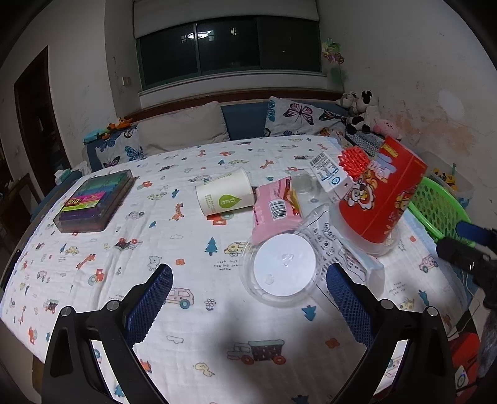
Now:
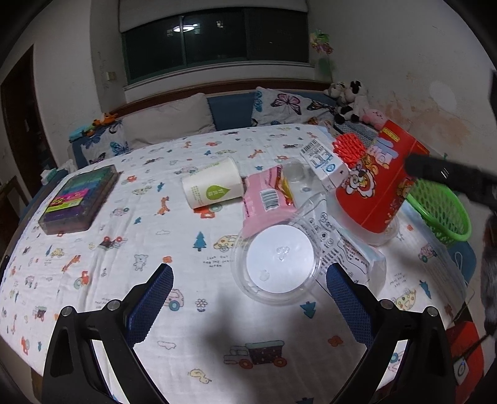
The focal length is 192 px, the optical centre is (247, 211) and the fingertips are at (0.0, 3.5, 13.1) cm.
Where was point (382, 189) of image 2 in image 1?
[381, 202]
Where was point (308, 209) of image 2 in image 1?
[313, 220]
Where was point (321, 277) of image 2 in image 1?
[321, 282]
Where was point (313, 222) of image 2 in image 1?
[316, 231]
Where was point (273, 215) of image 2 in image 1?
[280, 224]
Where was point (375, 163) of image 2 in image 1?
[374, 178]
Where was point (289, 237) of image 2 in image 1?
[294, 245]
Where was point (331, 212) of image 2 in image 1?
[334, 222]
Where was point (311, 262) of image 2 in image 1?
[313, 269]
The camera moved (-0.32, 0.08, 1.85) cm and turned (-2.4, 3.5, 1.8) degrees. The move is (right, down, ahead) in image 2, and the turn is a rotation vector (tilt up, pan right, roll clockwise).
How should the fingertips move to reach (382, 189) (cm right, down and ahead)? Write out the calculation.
Same point in image 1: (381, 202)
Lens distortion: large, but it has little effect on this depth
Corrected for the turn = (381, 202) rotated by (2.4, -3.5, -1.8) degrees = (364, 191)
Parallax in x = 364 - 382 = -18 px
Pixels from centre = 364 - 247 = 117 px
Depth = (focal length * move right - pixels from centre * move ahead) / parallax = (192 * (-0.32) - 117 * 1.85) / (-18) = (-61.44 - 216.45) / (-18) = -277.89 / (-18) = 15.4 cm
Right of the camera: about 13.2 cm
Down from the camera: about -2.2 cm
Offset = (right, down, depth) - fingertips = (13.2, -2.2, 15.4) - (0.0, 3.5, 13.1) = (13.2, -5.7, 2.3) cm
Is that point where the fingertips would close? no
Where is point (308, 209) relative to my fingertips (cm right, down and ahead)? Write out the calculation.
Same point in image 1: (313, 220)
Lens distortion: small
Corrected for the turn = (313, 220) rotated by (2.4, -3.5, -1.8) degrees = (300, 210)
Parallax in x = 300 - 308 = -8 px, too small to triangulate
Depth by eye: about 20.2 cm
Right of the camera: about 6.7 cm
Down from the camera: about -0.2 cm
Offset = (right, down, depth) - fingertips = (6.7, -0.2, 20.2) - (0.0, 3.5, 13.1) = (6.7, -3.7, 7.1) cm
Is that point where the fingertips would close? no
